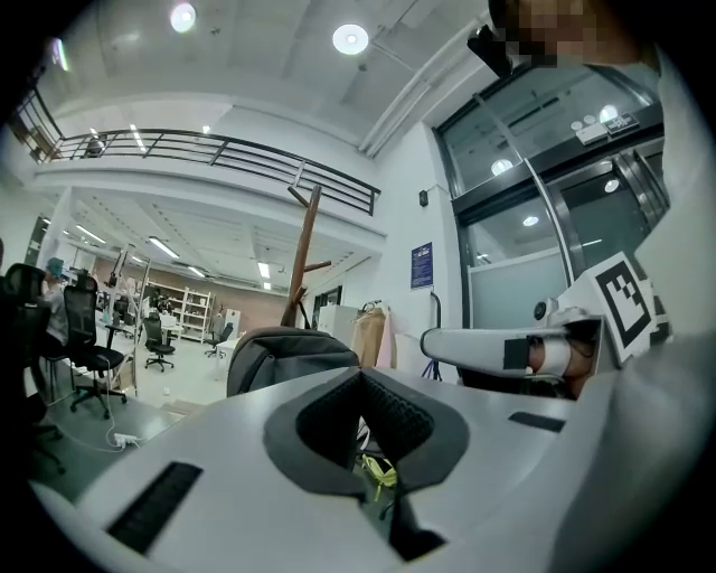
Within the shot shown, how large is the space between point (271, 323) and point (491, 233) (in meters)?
6.795

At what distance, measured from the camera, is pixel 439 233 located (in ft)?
5.205

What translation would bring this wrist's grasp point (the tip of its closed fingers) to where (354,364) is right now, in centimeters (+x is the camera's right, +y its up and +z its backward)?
(-1.8, -14.3, -28.9)

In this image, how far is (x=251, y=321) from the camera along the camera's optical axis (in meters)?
5.534

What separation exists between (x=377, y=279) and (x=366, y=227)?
77.4 cm

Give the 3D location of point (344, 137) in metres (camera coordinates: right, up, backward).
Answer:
(-0.295, 3.147, -2.883)

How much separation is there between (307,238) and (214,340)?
6054mm

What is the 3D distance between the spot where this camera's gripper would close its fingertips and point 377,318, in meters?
1.494

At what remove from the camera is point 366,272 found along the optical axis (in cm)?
284.2

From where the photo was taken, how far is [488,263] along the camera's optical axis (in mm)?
1456

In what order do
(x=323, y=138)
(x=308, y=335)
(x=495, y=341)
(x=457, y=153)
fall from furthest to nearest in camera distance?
(x=323, y=138) > (x=457, y=153) > (x=308, y=335) > (x=495, y=341)

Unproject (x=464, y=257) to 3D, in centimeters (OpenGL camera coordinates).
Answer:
(113.3, 29.5, -160.7)

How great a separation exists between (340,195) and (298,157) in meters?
0.958

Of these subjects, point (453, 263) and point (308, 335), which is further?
point (453, 263)

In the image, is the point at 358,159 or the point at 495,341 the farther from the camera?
the point at 358,159

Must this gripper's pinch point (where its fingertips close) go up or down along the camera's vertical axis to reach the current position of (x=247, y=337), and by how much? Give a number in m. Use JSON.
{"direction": "down", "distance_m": 0.049}

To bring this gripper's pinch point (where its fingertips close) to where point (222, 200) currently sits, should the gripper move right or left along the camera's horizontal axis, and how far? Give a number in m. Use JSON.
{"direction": "left", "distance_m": 1.610}

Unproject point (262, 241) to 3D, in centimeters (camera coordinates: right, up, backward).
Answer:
(-186.1, 86.9, -297.9)

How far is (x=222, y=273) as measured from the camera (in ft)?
16.584

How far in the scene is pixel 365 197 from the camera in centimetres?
282.2

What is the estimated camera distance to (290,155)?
2.210 metres

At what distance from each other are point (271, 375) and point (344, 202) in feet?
9.045

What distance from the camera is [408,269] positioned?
1901 millimetres

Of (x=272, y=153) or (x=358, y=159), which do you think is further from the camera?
(x=358, y=159)

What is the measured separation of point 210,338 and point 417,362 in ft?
21.465

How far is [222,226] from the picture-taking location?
2.419 metres

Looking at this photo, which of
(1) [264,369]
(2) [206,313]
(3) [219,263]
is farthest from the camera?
(2) [206,313]
